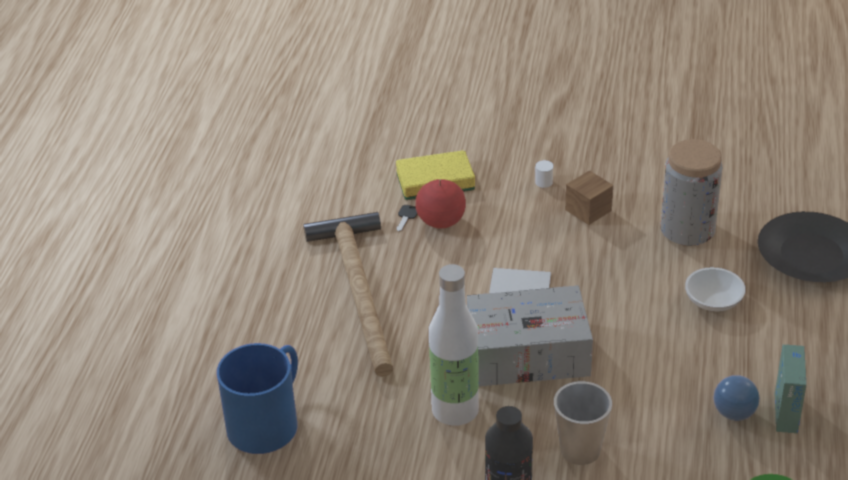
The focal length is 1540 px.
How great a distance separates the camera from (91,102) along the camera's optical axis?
2.522 metres

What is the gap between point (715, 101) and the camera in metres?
2.469

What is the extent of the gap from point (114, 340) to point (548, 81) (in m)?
0.859

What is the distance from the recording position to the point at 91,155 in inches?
94.93

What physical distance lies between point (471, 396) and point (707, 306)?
14.50 inches

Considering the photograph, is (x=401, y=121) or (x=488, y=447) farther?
(x=401, y=121)

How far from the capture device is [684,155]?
213.4 centimetres

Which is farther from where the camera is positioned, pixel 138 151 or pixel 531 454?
pixel 138 151

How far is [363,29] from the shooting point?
266.6 cm

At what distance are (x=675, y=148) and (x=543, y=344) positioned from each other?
1.234ft

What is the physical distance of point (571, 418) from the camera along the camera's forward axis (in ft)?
6.258

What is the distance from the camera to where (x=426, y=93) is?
2.512 m

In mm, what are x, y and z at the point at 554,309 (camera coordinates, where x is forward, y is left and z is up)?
(2009, -170, -91)

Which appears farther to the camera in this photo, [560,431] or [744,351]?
[744,351]

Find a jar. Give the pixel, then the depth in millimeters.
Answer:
(691, 192), 2131 millimeters

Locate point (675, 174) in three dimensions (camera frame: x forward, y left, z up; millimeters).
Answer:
(2131, -348, 91)

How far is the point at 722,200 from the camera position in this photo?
2.277 m

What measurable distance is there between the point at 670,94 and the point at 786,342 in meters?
0.584
